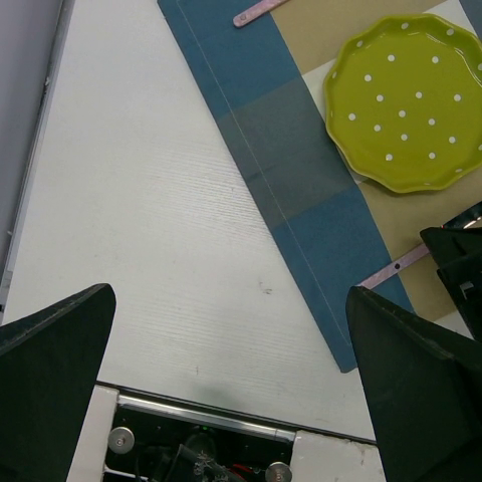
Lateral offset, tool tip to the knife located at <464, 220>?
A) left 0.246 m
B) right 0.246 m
B) right 0.246 m

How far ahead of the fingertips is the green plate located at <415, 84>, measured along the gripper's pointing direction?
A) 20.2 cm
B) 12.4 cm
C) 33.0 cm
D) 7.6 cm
C) 33.0 cm

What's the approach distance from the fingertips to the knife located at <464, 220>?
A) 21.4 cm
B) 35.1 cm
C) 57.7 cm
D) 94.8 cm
A) 21.4 cm

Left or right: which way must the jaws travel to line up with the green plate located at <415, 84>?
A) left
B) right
B) right

